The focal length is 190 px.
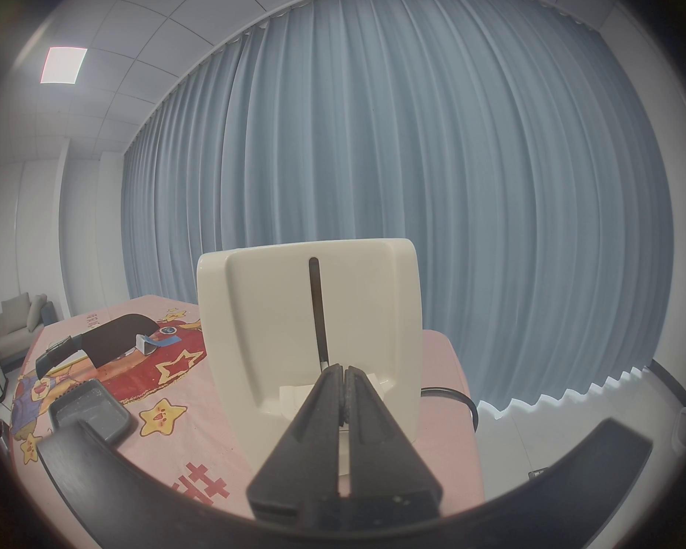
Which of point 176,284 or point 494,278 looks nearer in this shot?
point 494,278

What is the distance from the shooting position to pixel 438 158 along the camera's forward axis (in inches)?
26.23

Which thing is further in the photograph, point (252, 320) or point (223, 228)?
point (223, 228)

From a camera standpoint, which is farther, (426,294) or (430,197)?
(426,294)

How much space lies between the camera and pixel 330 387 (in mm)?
70

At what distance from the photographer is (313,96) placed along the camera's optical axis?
73.7 cm

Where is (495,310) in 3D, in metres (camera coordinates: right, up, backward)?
(0.667, -0.161, -0.693)

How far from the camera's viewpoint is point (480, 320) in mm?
726

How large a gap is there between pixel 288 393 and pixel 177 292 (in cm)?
200.8

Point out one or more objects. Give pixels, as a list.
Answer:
- pale lever [297, 394]
- dark cable [449, 394]

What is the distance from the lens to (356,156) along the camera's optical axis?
750 millimetres

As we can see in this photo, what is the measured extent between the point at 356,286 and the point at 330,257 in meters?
0.019

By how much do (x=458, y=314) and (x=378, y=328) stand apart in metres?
0.829

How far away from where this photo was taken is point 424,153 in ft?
2.218

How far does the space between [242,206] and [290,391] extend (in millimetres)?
1167

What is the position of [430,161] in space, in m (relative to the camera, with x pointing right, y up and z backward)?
(0.363, 0.470, -0.681)

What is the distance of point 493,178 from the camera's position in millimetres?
601

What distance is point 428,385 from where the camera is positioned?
18.6 centimetres
